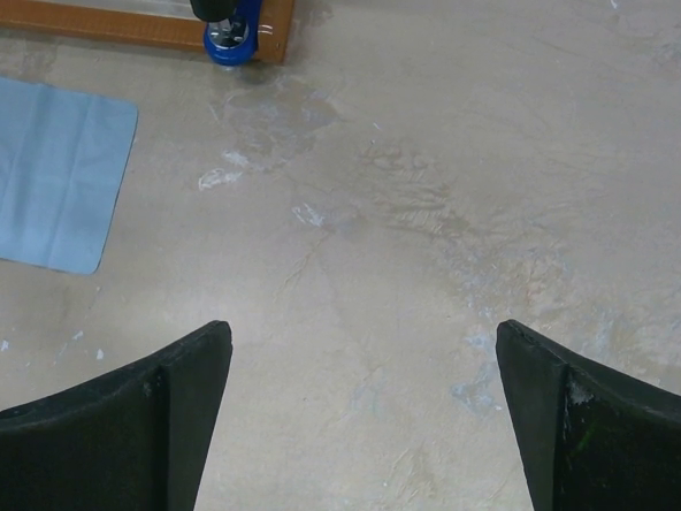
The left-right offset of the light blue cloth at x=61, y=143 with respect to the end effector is 23.1 cm to the left.
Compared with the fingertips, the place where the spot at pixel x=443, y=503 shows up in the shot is lower.
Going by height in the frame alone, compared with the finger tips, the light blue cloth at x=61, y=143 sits higher.
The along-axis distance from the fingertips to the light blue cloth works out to 21.5 cm.
